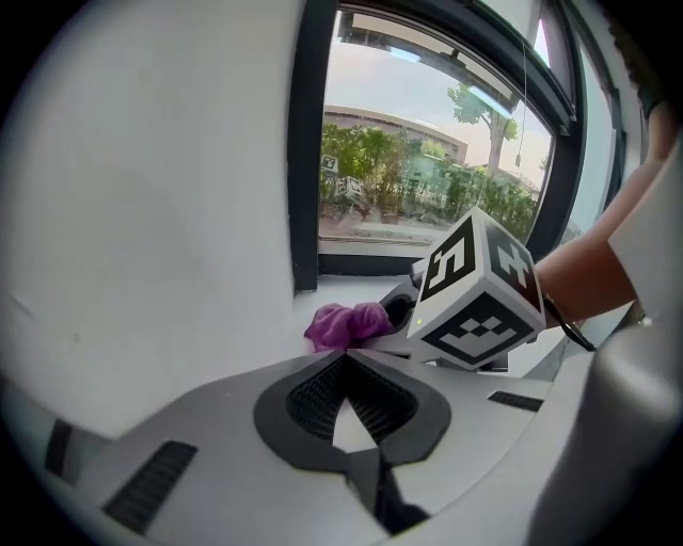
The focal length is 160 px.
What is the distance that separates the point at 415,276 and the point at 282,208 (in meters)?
0.172

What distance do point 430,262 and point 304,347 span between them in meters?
0.190

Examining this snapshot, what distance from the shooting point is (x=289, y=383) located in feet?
0.208

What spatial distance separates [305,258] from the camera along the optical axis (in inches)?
10.33

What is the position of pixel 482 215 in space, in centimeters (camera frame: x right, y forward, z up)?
(9.6, 8.6, 3.8)

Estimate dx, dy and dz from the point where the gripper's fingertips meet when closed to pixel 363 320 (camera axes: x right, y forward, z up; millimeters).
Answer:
(17, 76, -5)

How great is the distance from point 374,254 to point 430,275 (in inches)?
8.93

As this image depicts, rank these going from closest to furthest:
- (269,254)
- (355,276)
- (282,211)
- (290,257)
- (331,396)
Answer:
(331,396) → (269,254) → (282,211) → (290,257) → (355,276)

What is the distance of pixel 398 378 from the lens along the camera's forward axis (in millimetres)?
67

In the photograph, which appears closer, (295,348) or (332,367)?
(332,367)

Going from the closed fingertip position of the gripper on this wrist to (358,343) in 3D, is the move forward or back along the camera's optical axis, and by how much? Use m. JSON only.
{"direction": "forward", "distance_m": 0.081}

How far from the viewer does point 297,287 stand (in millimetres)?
293

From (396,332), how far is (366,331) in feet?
0.132

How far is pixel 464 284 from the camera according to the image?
0.229 ft

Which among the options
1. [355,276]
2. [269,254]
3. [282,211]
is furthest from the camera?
[355,276]

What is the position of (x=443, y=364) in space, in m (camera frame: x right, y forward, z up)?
(0.083, 0.109, -0.076)

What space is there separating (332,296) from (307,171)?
0.688ft

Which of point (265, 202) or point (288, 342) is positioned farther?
point (288, 342)

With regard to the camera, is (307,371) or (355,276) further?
(355,276)

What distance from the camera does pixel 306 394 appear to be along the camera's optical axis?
0.214 ft

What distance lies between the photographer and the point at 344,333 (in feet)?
0.596

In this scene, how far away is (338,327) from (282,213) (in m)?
0.157

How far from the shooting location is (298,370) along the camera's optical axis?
76mm

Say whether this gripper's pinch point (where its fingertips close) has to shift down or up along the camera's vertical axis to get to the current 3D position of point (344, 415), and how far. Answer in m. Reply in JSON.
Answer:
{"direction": "down", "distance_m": 0.106}

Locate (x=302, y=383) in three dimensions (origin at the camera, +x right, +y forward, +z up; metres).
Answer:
(-0.019, 0.065, -0.052)

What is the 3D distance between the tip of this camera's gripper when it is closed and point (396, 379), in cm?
4.7

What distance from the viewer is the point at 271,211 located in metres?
0.153
